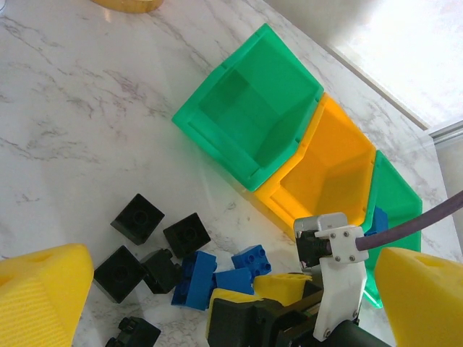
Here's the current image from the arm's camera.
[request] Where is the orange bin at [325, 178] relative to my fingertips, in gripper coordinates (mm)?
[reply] right 144mm; down 156mm; forward 317mm
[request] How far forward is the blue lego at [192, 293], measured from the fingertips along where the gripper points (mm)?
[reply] 89mm
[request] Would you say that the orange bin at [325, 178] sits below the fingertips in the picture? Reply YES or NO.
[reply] NO
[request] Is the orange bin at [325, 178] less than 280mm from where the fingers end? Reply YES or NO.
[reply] NO
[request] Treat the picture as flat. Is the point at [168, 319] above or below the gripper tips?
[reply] below
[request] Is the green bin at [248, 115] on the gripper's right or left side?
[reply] right
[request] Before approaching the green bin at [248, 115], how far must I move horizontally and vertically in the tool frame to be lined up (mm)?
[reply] right 19mm; down 54mm
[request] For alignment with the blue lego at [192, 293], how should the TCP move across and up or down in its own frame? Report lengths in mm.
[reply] left 35mm; down 135mm
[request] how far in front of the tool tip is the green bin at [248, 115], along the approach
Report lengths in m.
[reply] 0.319m
